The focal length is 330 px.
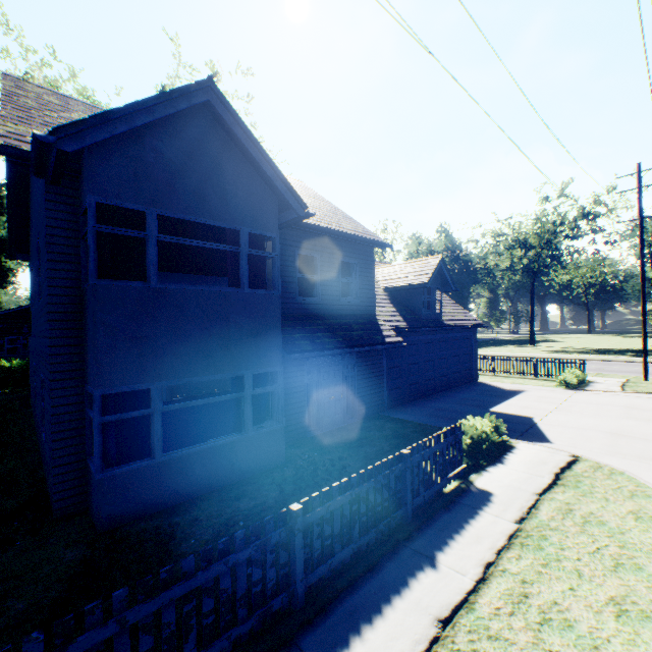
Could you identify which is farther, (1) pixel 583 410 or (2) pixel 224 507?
(1) pixel 583 410

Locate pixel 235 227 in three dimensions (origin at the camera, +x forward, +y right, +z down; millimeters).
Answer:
(7820, -2163, -2358)

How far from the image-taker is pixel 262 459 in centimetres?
818

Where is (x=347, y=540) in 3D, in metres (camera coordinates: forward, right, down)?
(4.86, 0.33, 3.20)

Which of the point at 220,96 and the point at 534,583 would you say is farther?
the point at 220,96

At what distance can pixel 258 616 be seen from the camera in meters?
3.76

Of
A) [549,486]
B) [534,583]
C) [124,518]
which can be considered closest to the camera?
[534,583]

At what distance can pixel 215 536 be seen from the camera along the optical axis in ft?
18.6

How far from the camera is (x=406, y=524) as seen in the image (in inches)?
228

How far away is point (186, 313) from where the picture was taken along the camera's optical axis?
22.9 feet

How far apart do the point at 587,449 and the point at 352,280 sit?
28.3 ft

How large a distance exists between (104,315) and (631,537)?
9.60 metres

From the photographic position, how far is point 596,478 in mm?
7113

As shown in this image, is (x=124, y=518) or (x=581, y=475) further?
(x=581, y=475)

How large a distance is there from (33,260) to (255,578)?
12.8 m

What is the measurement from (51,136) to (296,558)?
7.04m

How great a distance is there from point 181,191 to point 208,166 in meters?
0.93

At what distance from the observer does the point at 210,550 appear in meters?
3.43

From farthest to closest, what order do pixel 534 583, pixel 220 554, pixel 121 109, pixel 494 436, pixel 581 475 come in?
1. pixel 494 436
2. pixel 581 475
3. pixel 121 109
4. pixel 534 583
5. pixel 220 554

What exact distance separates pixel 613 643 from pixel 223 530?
5.45 meters

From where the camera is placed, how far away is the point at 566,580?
435 cm

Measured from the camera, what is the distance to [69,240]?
6559mm

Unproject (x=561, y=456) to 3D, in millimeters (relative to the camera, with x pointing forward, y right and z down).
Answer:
(8273, 5985, 3322)
